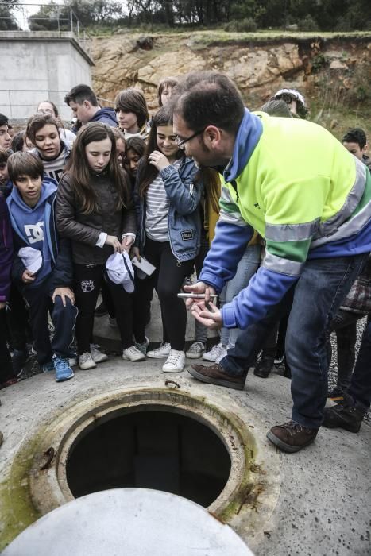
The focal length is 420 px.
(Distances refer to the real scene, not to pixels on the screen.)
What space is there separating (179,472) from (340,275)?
2.05 meters

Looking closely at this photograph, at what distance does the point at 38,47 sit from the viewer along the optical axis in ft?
41.3

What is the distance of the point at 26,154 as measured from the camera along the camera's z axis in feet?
9.02

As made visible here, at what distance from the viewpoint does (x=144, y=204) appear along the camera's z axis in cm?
293

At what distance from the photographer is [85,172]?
2.73 meters

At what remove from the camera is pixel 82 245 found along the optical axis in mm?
2855

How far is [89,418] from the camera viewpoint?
7.39 ft

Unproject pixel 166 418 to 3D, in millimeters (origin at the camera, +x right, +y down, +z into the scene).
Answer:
(-132, 975, 2914)

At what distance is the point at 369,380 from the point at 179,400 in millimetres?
1045

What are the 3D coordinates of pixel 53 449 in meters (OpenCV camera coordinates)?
(-0.62, 0.80, 1.98)

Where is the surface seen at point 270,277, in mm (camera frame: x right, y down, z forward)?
(346, -2, 1714)

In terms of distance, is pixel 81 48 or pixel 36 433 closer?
pixel 36 433

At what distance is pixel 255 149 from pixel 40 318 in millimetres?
1997

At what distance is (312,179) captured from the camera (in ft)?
5.09

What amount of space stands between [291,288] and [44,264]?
1.66m

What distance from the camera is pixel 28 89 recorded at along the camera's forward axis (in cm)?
1281

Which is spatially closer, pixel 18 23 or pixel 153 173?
pixel 153 173

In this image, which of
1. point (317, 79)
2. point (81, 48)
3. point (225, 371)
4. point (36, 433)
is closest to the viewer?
point (36, 433)

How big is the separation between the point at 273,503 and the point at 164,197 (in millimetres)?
1926

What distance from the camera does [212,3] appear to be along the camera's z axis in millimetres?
23406

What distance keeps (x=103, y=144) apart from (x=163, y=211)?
577 mm

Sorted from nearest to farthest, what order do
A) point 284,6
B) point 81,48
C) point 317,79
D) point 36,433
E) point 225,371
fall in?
1. point 36,433
2. point 225,371
3. point 81,48
4. point 317,79
5. point 284,6

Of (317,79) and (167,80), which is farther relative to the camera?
(317,79)
